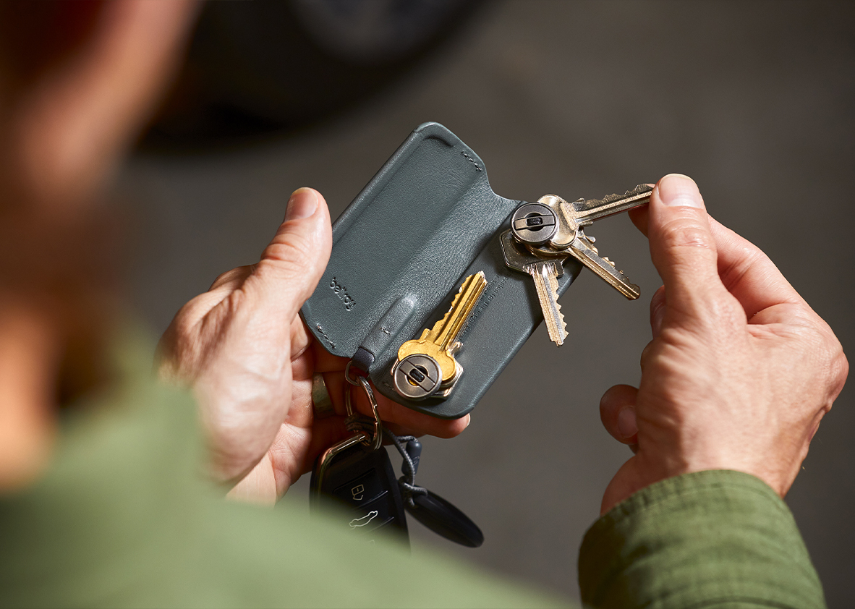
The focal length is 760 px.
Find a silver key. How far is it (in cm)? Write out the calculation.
Position in the image: (585, 243)
Opposite edges: (579, 199), (631, 299)
Apparent size = sqrt((631 - 579)^2 + (299 - 199)^2) = 113 px
Real size: about 4.2 cm
Depth = focal length * real size / apparent size = 760 * 4.2 / 113 = 28.2 cm
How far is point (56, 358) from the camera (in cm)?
15.3
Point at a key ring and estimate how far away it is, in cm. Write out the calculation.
Position in the image: (374, 408)
Opposite edges: (347, 363), (380, 445)
Apparent size = sqrt((380 - 347)^2 + (445 - 363)^2) = 88 px
Real size: about 3.5 cm
Depth = focal length * real size / apparent size = 760 * 3.5 / 88 = 30.2 cm
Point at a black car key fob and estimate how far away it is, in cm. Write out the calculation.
Position in the image: (360, 492)
Opposite edges: (323, 454), (408, 542)
Apparent size = sqrt((408 - 323)^2 + (542 - 454)^2) = 122 px
Real size: about 4.8 cm
Depth = focal length * real size / apparent size = 760 * 4.8 / 122 = 29.9 cm
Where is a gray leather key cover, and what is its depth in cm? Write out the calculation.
Position in the image: (424, 268)
Opposite edges: (419, 410), (429, 122)
Apparent size = sqrt((429 - 419)^2 + (410 - 122)^2) = 288 px
Real size: about 10.9 cm
Depth = focal length * real size / apparent size = 760 * 10.9 / 288 = 28.8 cm
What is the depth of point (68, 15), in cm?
15.3
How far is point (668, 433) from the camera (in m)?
0.244
